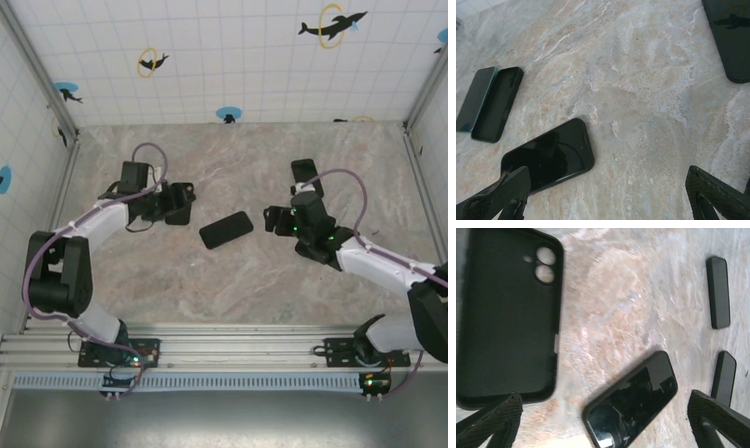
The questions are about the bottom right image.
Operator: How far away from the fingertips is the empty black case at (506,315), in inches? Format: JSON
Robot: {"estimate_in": 4.2}
